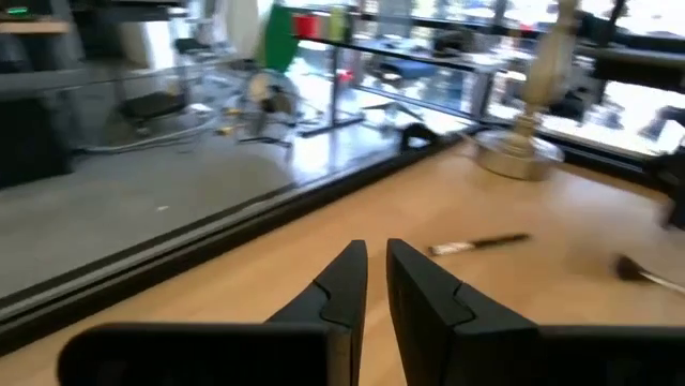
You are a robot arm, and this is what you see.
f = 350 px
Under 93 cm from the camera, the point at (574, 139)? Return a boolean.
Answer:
True
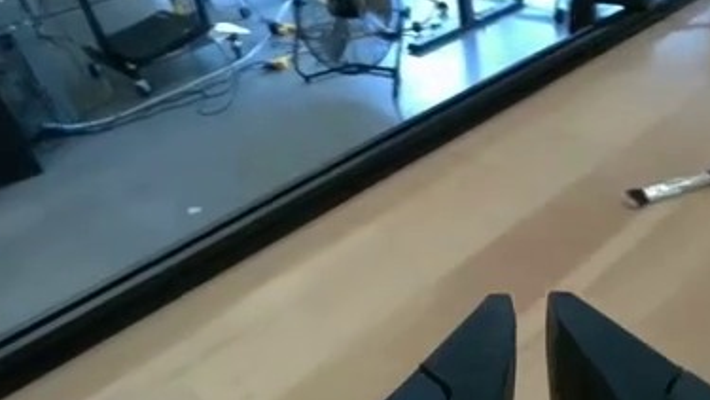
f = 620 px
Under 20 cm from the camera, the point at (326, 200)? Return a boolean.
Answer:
False
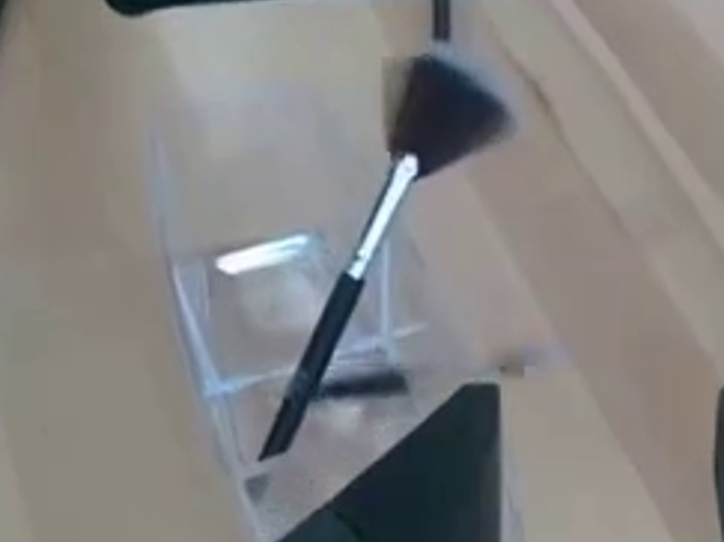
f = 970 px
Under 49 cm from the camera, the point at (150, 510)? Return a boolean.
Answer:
True
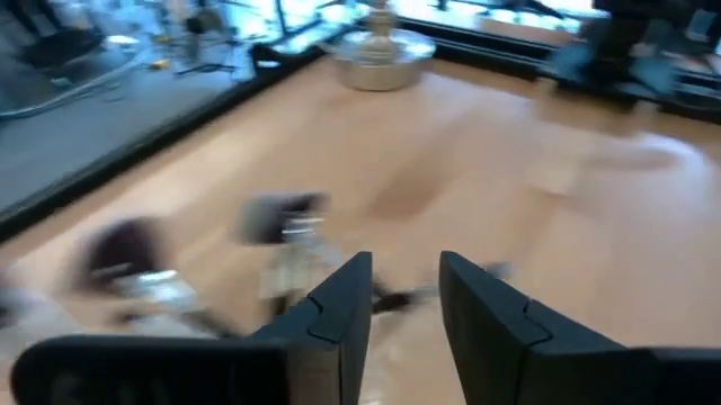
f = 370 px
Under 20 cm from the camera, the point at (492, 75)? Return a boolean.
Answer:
False
